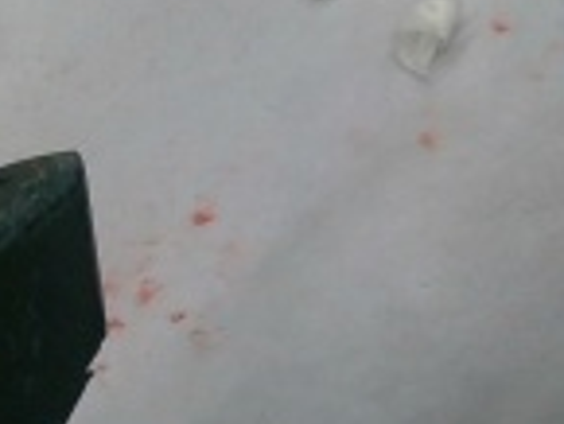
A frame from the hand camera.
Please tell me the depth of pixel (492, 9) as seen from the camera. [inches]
~7 in
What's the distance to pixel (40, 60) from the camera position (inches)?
~8 in
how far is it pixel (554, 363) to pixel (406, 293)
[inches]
~1 in
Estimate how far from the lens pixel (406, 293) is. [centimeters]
~14 cm
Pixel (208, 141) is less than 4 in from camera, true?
No
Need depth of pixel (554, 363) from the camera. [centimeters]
~12 cm
